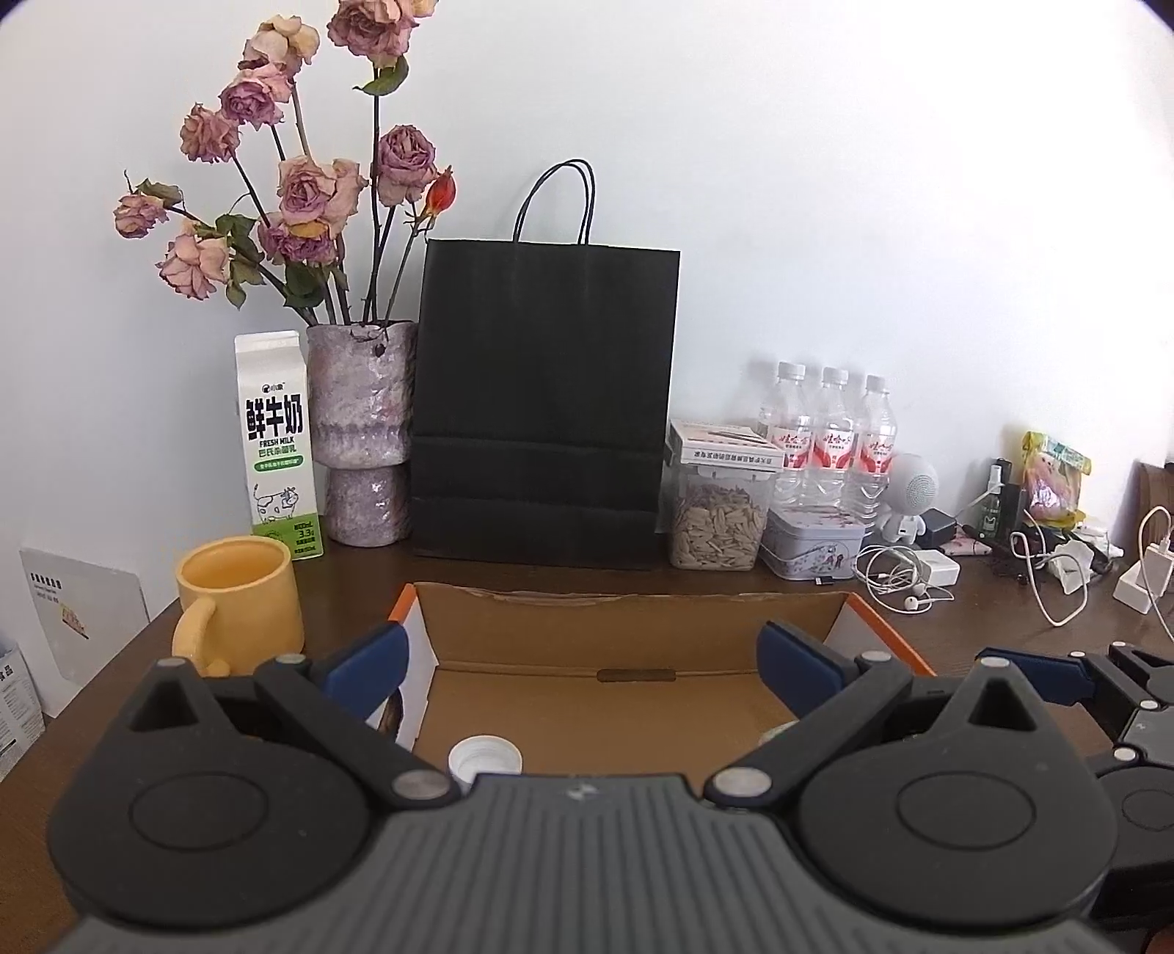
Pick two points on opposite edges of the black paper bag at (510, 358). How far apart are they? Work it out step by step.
True size ≈ 24.8 cm
Edge pixels: (417, 351), (669, 370)
Size in pixels = √((669 − 417)² + (370 − 351)²) = 253 px
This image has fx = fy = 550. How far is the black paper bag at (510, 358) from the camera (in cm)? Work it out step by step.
Distance from the camera = focal length × true size ÷ size in pixels = 550 × 24.8 ÷ 253 = 53.9 cm
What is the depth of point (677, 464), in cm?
54.0
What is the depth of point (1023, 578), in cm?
56.5
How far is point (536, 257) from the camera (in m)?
0.499
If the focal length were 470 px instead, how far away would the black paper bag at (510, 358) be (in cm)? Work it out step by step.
Distance from the camera = focal length × true size ÷ size in pixels = 470 × 24.8 ÷ 253 = 46.1 cm
